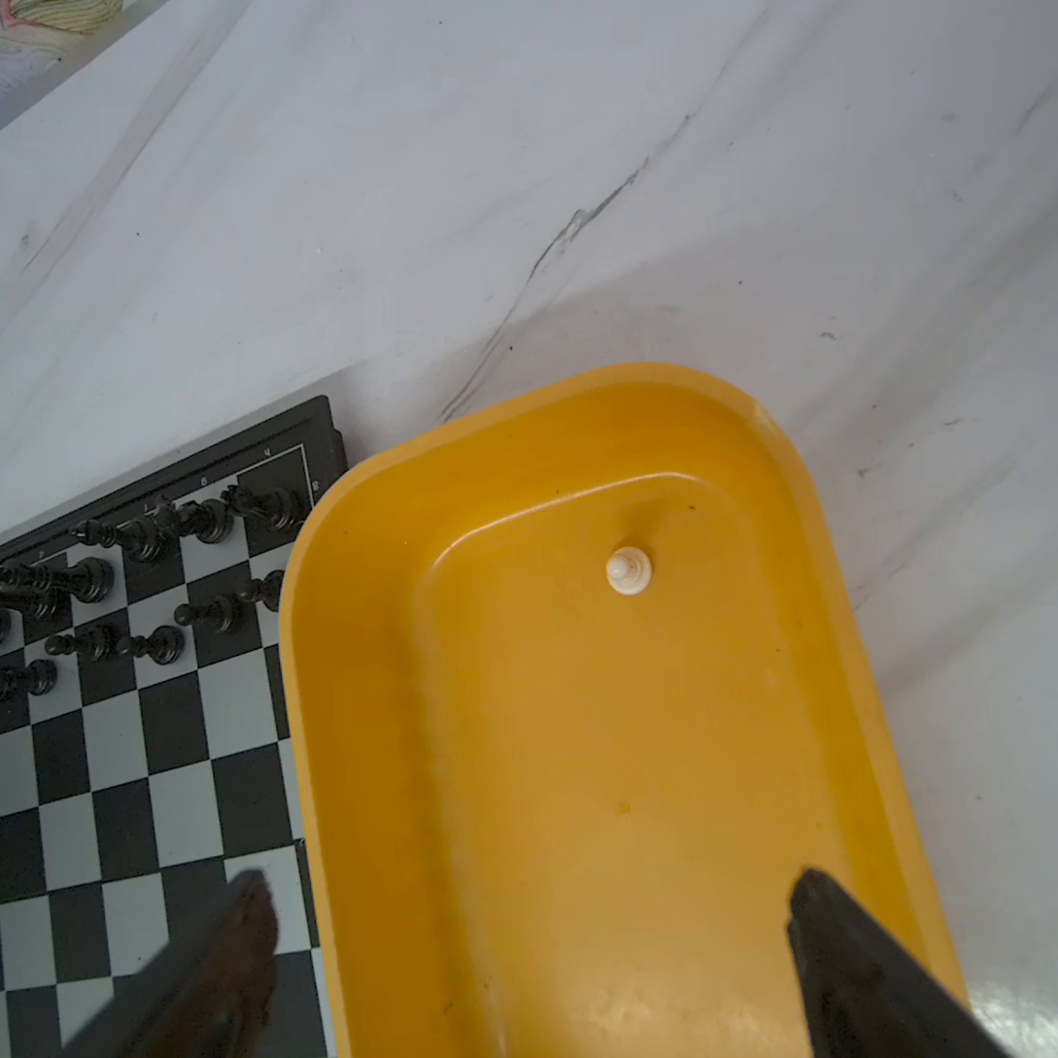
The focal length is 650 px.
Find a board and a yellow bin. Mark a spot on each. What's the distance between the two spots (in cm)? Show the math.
Board: at (81, 807), depth ≈ 29.4 cm
Yellow bin: at (586, 764), depth ≈ 23.1 cm
Difference across the image ≈ 22.5 cm
Depth difference = 29.4 - 23.1 = 6.3 cm
Distance = √(difference across the image² + depth difference²) = √(22.5² + 6.3²) = 23.4 cm
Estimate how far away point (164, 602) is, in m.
0.288
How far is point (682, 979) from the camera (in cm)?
21.3
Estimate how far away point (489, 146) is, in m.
0.273
